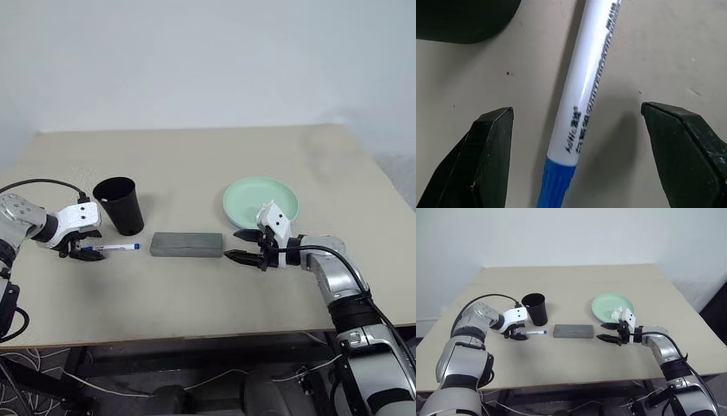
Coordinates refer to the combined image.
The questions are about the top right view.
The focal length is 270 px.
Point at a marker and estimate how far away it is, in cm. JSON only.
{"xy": [591, 65], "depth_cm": 10.4}
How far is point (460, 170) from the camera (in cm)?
6.6
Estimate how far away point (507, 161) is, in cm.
10.2
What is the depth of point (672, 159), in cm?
8.2
